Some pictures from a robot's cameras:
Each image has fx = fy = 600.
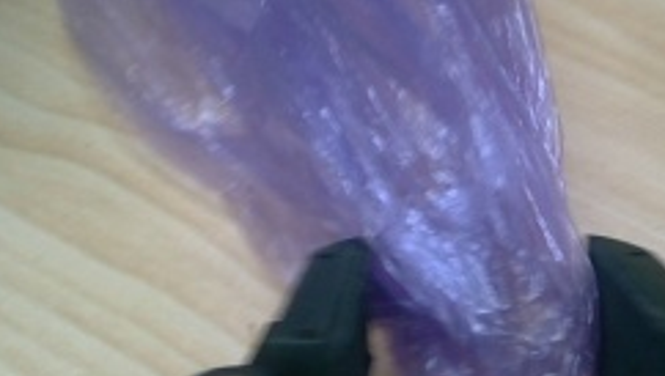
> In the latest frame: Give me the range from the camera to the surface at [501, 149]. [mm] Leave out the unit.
107
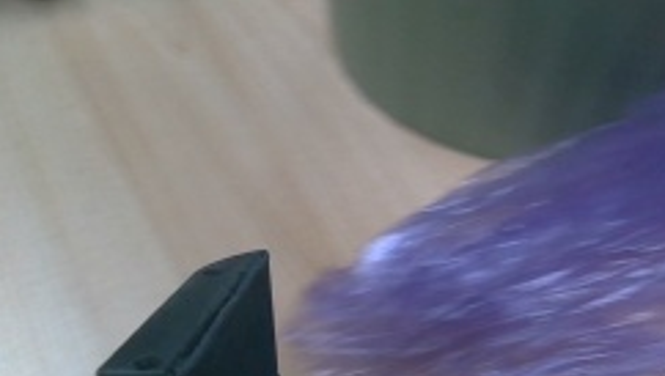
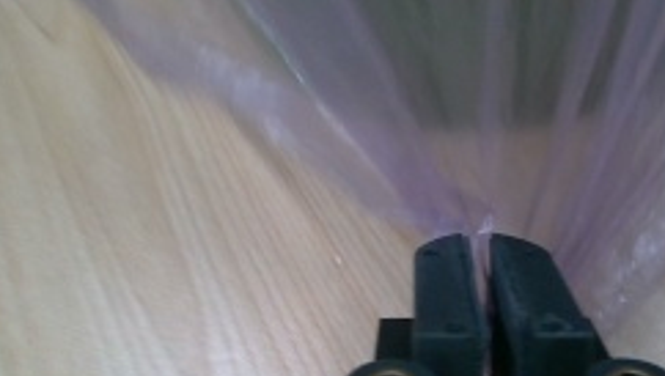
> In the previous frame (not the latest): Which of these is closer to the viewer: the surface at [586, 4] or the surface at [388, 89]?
surface at [586, 4]
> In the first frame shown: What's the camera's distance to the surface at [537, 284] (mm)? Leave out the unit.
88
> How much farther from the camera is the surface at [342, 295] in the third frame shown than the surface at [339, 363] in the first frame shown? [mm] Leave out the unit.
64
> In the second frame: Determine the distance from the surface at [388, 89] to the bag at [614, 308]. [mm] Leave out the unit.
111
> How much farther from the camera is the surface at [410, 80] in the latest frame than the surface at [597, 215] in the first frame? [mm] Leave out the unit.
24
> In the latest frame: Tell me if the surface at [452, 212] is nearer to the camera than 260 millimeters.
Yes.
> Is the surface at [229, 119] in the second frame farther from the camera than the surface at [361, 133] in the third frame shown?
Yes.
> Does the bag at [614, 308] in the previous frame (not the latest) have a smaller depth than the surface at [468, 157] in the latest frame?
No.
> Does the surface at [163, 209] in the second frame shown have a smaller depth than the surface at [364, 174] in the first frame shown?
No.
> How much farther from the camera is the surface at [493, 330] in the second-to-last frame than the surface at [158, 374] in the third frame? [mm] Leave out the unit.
30
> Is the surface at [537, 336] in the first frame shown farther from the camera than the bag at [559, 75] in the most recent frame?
No.
